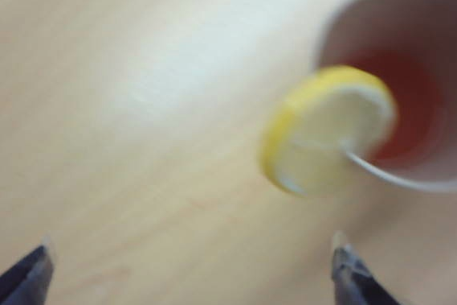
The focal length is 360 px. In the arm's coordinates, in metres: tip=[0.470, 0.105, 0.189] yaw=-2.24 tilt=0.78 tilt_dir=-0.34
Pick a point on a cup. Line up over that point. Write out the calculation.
Cup: at (410, 82)
Going straight down, the gripper lands at: (273, 226)
Gap right in the image ≈ 0.076 m
Gap up in the image ≈ 0.078 m
Image right, in the arm's axes = (cos(yaw), sin(yaw)) = (cos(-2.24), sin(-2.24)) = (-0.620, -0.784)
Image up, in the arm's axes = (-sin(yaw), cos(yaw)) = (0.784, -0.620)
Move = gap right * image right + gap up * image up = 0.076 * (-0.620, -0.784) + 0.078 * (0.784, -0.620) = (0.014, -0.108) m
Target = tip + move = (0.470, 0.105) + (0.014, -0.108) = (0.484, -0.003) m
Distance to move = sqrt(0.014^2 + (-0.108)^2) = 0.109 m
Lined up before the move (within 0.02 m)? 0.109 >= 0.02, so no
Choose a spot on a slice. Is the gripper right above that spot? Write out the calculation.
Slice: at (326, 129)
Going straight down, the gripper lands at: (273, 226)
Gap right in the image ≈ 0.035 m
Gap up in the image ≈ 0.039 m
Image right, in the arm's axes = (cos(yaw), sin(yaw)) = (cos(-2.24), sin(-2.24)) = (-0.620, -0.784)
Image up, in the arm's axes = (-sin(yaw), cos(yaw)) = (0.784, -0.620)
Move = gap right * image right + gap up * image up = 0.035 * (-0.620, -0.784) + 0.039 * (0.784, -0.620) = (0.009, -0.052) m
Target = tip + move = (0.470, 0.105) + (0.009, -0.052) = (0.479, 0.053) m
Distance to move = sqrt(0.009^2 + (-0.052)^2) = 0.053 m
Lined up (within 0.02 m)? 0.053 >= 0.02, so no
